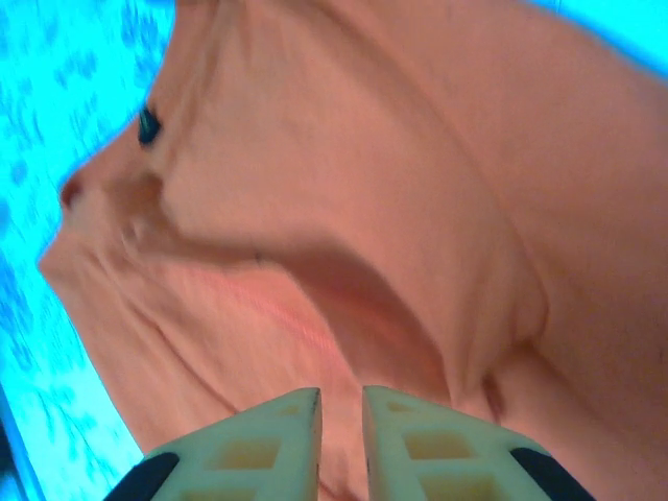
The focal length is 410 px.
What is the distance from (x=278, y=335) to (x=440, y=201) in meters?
0.09

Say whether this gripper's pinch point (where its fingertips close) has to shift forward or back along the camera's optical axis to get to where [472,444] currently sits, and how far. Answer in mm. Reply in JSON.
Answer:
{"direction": "back", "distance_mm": 28}

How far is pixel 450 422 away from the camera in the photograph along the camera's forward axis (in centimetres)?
7.2

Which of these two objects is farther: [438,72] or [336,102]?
[336,102]

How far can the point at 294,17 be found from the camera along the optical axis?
0.626 feet

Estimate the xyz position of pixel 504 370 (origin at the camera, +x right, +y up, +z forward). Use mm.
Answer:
(55, -39, 132)

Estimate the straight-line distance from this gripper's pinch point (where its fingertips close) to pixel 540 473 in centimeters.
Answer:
4.6

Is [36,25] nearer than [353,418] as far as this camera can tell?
No

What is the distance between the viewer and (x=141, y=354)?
213 millimetres

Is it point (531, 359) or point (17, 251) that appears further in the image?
point (17, 251)

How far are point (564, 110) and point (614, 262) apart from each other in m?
0.05

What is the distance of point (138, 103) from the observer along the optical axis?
240 millimetres

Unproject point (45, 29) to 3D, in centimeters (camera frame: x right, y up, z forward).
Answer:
(-21.9, 16.6, 30.3)

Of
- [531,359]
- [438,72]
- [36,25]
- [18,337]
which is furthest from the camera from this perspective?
[36,25]

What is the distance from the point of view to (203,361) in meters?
0.19

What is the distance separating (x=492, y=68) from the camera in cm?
14.5

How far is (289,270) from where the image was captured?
0.17 metres

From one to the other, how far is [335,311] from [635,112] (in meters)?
0.12

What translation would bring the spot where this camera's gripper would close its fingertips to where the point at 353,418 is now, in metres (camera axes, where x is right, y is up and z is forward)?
(0.005, -0.028, 0.061)

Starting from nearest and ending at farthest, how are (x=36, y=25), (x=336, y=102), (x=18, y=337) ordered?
(x=336, y=102) → (x=18, y=337) → (x=36, y=25)

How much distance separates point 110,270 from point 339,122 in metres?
0.14

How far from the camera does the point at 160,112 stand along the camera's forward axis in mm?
230

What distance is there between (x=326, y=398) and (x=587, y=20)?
0.16m

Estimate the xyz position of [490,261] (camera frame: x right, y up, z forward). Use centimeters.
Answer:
(5.2, -0.4, 13.8)

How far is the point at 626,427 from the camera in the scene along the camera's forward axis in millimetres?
116

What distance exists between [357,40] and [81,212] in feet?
0.58

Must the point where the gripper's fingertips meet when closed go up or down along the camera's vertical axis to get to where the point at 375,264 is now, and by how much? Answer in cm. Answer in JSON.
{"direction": "up", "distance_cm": 3.0}
